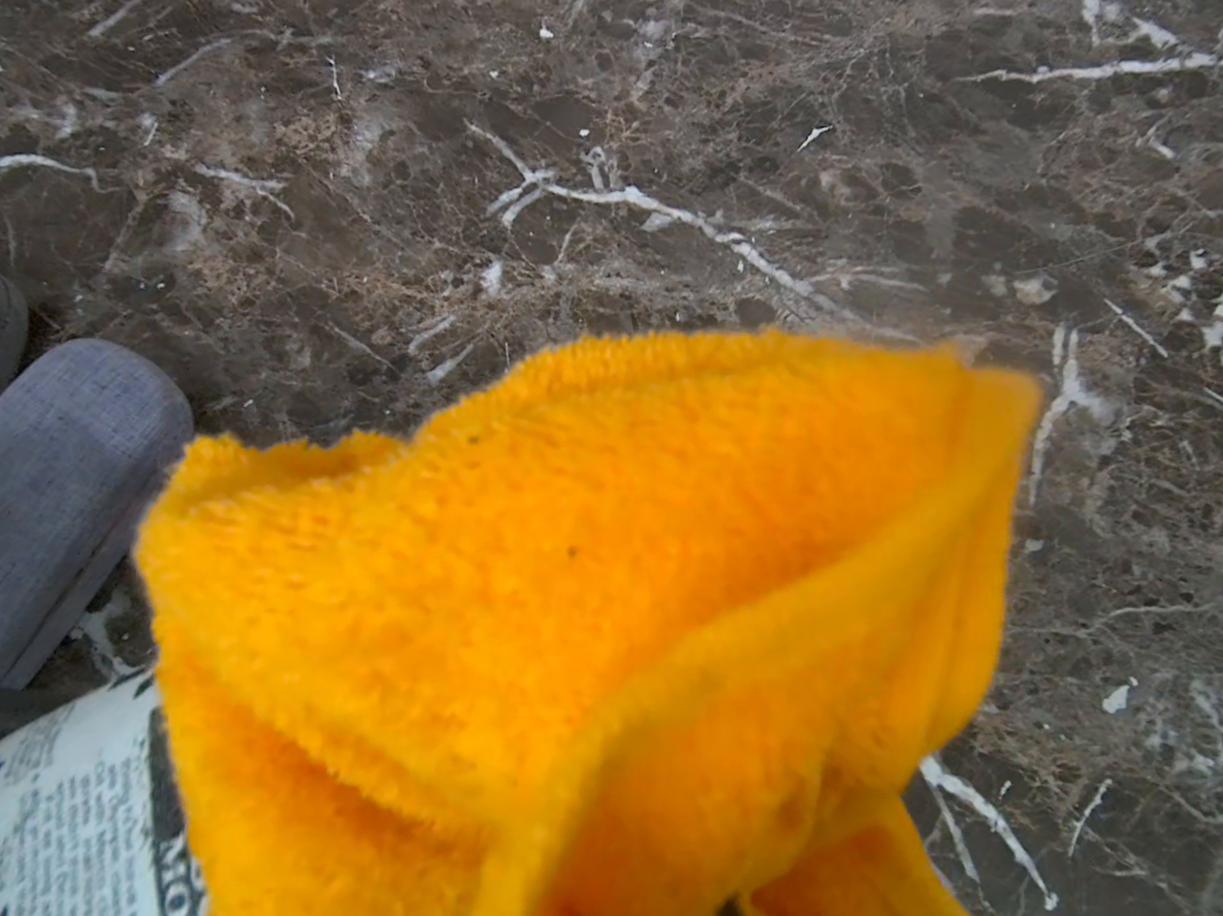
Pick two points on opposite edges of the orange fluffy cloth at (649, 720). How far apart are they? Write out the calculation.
Physical span ≈ 11.2 cm
Edges: (174, 754), (980, 698)
Span in the image = √((980 - 174)² + (754 - 698)²) = 808 px
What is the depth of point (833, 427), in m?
0.077
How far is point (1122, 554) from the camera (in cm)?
23.7
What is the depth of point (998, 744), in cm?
22.6
